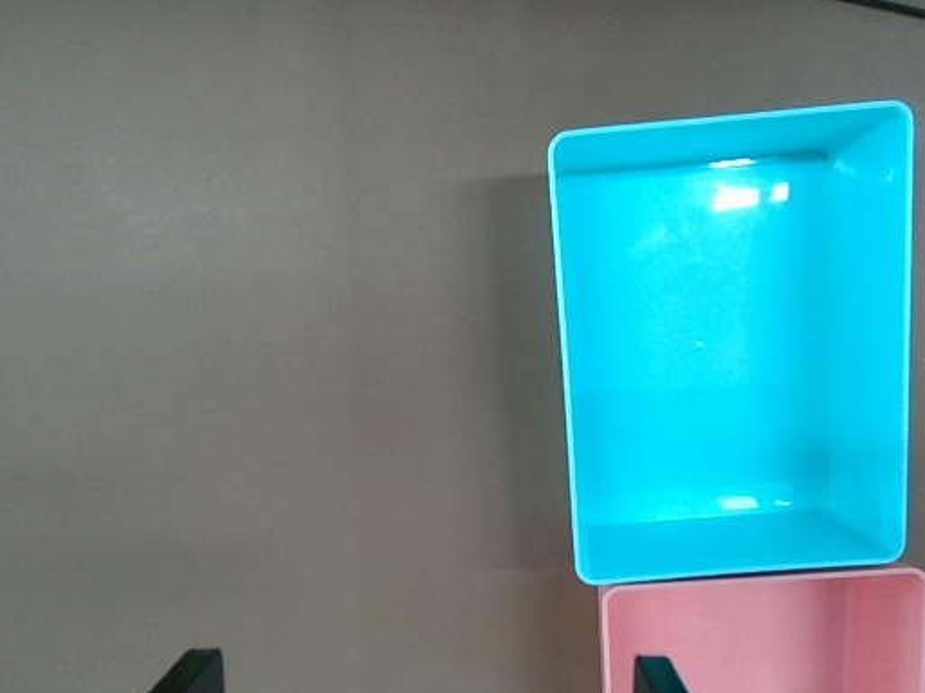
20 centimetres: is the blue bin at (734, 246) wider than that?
yes
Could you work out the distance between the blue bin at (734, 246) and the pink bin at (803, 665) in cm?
roughly 37.7 centimetres
